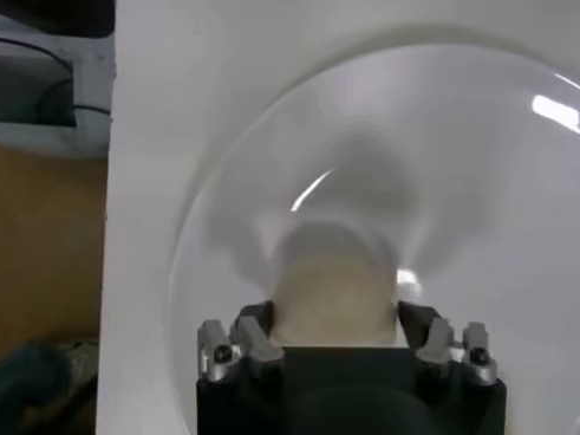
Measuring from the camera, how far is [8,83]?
0.761 metres

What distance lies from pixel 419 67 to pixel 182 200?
163 millimetres

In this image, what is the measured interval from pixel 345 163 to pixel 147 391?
0.193 m

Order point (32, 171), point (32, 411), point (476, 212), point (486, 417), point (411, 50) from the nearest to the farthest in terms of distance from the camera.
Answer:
point (486, 417) → point (411, 50) → point (476, 212) → point (32, 411) → point (32, 171)

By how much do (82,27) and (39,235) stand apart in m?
0.540

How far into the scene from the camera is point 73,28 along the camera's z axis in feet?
2.356

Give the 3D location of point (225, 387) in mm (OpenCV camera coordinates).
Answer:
(-23, 61, 142)

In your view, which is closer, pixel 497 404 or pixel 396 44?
pixel 497 404

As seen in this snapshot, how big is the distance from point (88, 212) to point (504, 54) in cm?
99.9

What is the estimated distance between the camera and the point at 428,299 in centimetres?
23.9

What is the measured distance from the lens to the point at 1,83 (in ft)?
2.498

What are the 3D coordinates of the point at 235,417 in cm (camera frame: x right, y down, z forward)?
(-1.8, 6.6, 12.8)

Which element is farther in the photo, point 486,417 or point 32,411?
point 32,411

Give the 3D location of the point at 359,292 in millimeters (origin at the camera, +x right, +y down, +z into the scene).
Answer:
(41, 43, 222)

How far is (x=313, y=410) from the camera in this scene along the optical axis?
12.6cm

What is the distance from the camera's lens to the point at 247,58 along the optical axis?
0.796ft

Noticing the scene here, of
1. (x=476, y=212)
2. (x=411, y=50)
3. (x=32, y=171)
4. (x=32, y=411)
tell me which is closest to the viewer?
(x=411, y=50)

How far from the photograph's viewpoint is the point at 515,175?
0.227 m

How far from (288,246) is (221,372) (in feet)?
0.343

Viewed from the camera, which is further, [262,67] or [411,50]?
[262,67]

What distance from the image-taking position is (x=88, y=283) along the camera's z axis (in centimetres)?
100.1

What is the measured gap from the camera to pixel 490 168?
0.227 m

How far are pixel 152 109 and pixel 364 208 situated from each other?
0.145 m
